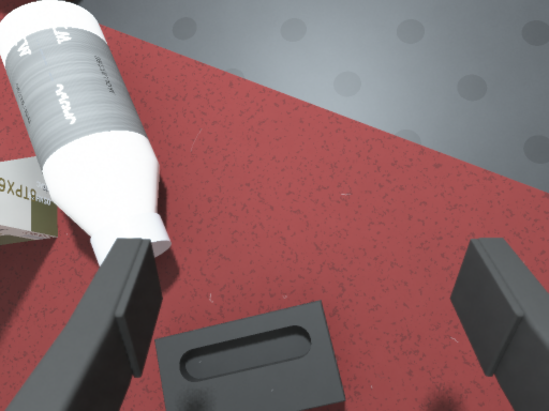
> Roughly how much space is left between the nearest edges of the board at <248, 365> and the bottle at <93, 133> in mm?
around 33 mm
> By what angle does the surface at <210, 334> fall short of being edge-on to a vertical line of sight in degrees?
around 90°
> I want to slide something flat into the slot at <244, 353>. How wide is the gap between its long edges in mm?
around 13 mm
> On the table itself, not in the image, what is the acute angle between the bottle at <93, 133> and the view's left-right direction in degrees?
around 64°
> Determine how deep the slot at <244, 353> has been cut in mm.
around 8 mm
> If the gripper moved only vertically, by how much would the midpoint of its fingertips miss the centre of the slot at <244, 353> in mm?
around 43 mm
